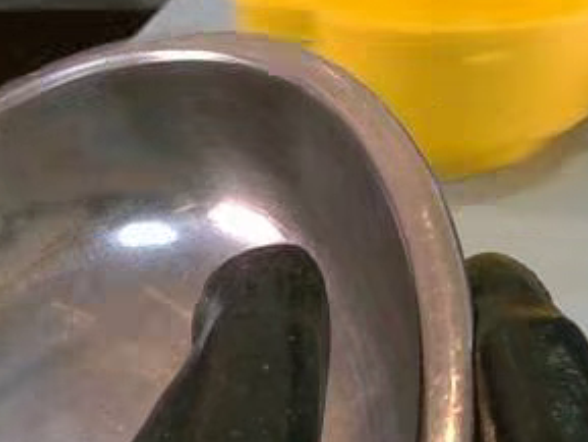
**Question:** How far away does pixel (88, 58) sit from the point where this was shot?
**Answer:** 164 mm

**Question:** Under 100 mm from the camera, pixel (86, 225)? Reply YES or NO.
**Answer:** NO

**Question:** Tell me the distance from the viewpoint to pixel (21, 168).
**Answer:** 175 mm

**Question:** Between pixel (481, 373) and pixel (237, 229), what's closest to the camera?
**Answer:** pixel (481, 373)

